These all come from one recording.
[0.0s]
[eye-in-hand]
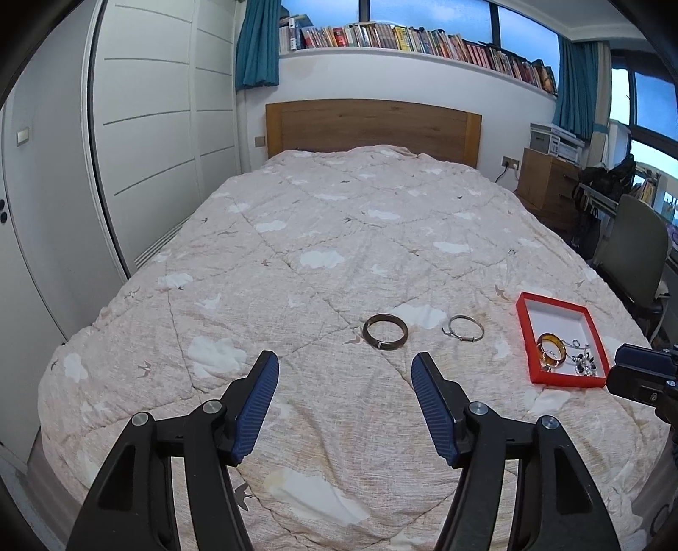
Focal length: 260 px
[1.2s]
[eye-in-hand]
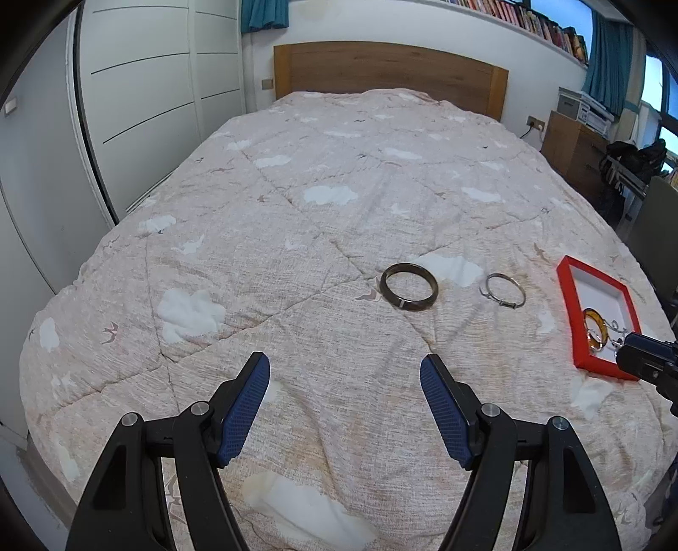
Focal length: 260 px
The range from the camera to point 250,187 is 51.0 centimeters.
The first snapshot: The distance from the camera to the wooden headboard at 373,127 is 156.9 centimeters.
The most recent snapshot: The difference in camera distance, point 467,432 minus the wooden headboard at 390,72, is -115.9 centimeters.
